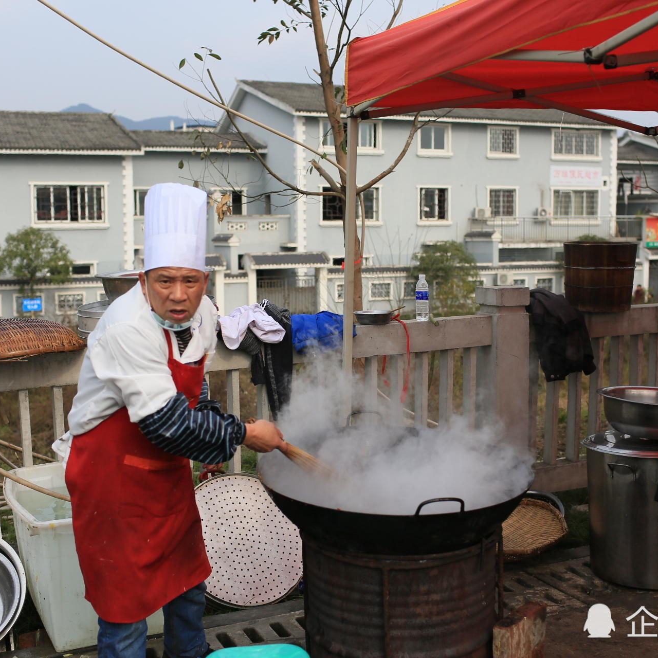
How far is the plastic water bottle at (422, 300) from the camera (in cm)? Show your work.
Edge pixels: (422, 273), (422, 320)
Real span ~ 27.4 cm
Span in the image = 320 - 273 = 47 px
Focal length ~ 720 px
Distance from the camera = focal length * real span / span in the image = 720 * 27.4 / 47 = 419.7 cm
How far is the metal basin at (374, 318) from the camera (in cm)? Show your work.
Edge pixels: (354, 315), (393, 315)
Real span ~ 22.8 cm
Span in the image = 393 - 354 = 39 px
Distance from the camera = focal length * real span / span in the image = 720 * 22.8 / 39 = 420.9 cm
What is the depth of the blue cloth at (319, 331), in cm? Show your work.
Edge pixels: (291, 327), (343, 327)
Real span ~ 29.1 cm
Span in the image = 343 - 291 = 52 px
Distance from the camera = focal length * real span / span in the image = 720 * 29.1 / 52 = 402.9 cm
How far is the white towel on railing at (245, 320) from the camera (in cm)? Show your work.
Edge pixels: (222, 339), (285, 330)
Real span ~ 34.0 cm
Span in the image = sqrt((285 - 222)**2 + (339 - 330)**2) = 64 px
Distance from the camera = focal length * real span / span in the image = 720 * 34.0 / 64 = 382.5 cm
